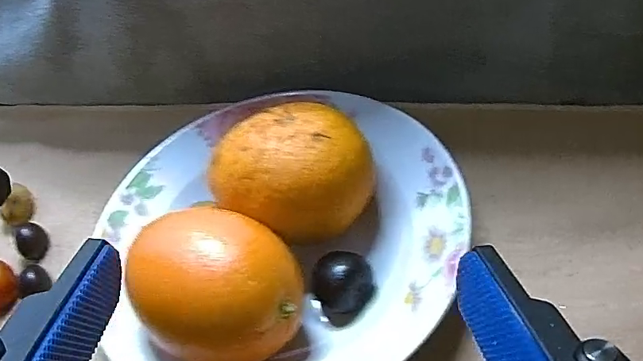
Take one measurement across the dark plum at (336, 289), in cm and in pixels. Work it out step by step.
Actual size ≈ 2.6 cm
Endpoints: (316, 301), (372, 270)
Apparent size = sqrt((372 - 316)^2 + (301 - 270)^2) = 64 px
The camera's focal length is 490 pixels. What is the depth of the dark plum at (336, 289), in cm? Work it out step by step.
Distance from the camera = focal length * actual size / apparent size = 490 * 2.6 / 64 = 19.9 cm
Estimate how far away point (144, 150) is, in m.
0.316
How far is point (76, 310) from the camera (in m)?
0.086
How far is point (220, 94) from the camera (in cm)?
29.7
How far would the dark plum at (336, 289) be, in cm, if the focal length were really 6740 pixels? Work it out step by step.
Distance from the camera = focal length * actual size / apparent size = 6740 * 2.6 / 64 = 273.8 cm
